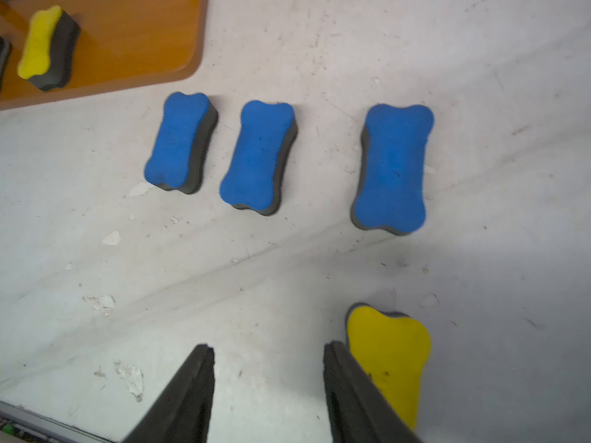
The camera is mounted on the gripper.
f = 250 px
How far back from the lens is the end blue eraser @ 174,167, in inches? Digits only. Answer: 7.1
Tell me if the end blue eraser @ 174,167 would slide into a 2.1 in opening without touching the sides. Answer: yes
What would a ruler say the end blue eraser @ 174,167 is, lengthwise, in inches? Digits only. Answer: 2.7
